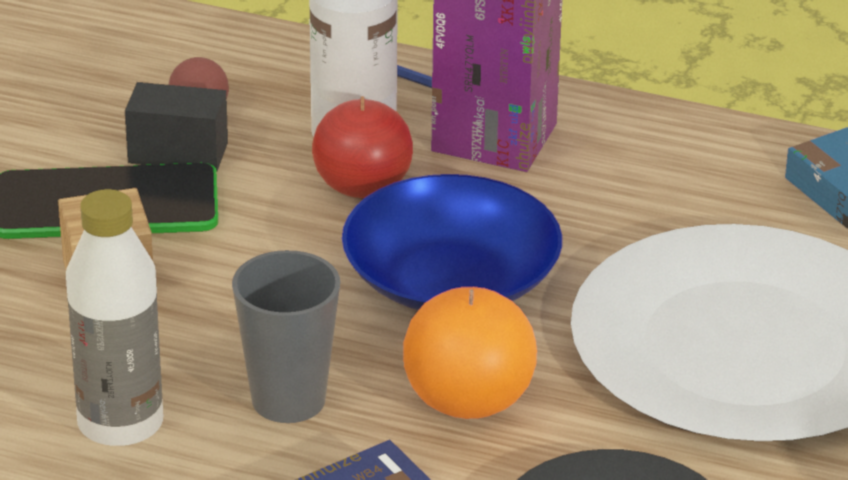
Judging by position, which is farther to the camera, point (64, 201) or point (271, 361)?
point (64, 201)

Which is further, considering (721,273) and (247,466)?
(721,273)

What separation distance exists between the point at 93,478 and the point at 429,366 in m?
0.21

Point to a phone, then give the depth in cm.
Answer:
(156, 186), 197.7 cm

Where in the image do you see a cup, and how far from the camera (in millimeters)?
[287,331], 1736 millimeters

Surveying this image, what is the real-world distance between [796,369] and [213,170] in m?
0.43

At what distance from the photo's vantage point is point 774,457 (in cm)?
176.8

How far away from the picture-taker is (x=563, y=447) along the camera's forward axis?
177.3 cm

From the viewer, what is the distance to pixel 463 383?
5.738ft

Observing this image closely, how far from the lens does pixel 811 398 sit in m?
1.80

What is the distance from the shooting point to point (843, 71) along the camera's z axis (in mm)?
3360

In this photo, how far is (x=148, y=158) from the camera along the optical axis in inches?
79.04

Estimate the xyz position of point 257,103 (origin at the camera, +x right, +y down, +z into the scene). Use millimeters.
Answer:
(-119, -97, 2075)

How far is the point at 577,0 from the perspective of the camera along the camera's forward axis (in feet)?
11.42

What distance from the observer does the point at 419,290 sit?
1.89m

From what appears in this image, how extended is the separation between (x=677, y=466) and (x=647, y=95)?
432 millimetres

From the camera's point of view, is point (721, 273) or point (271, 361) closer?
point (271, 361)

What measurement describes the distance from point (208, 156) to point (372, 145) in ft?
0.42

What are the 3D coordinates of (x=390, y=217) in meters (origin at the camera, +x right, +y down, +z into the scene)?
(-0.022, -0.015, 1.935)
